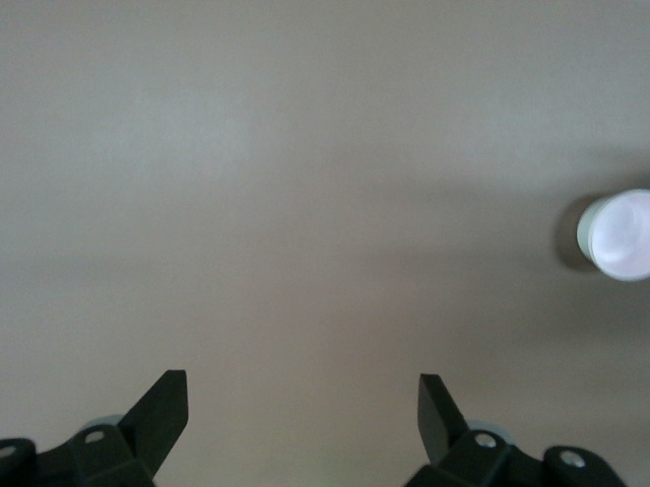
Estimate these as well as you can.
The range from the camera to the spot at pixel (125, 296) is 58.4 cm.
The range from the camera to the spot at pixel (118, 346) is 59.9 cm.
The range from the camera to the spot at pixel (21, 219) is 56.0 cm.
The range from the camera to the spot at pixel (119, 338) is 59.7 cm.
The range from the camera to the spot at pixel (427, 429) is 13.8 cm.
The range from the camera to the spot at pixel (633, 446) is 63.4 cm.
